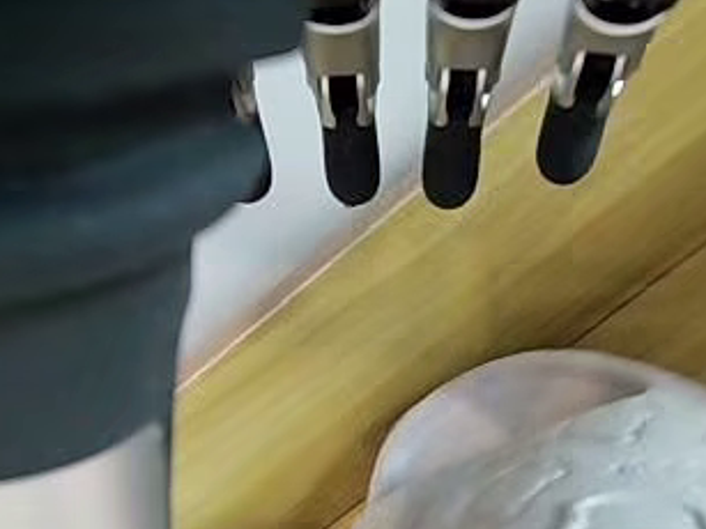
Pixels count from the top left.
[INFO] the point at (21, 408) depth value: 6.1 cm.
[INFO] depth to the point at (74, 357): 6.2 cm.
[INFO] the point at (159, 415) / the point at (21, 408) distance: 1.7 cm.
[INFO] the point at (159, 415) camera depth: 7.5 cm.
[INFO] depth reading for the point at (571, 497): 14.7 cm.
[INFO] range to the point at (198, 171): 6.1 cm.
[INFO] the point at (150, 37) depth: 5.1 cm.
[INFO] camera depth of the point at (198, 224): 6.5 cm.
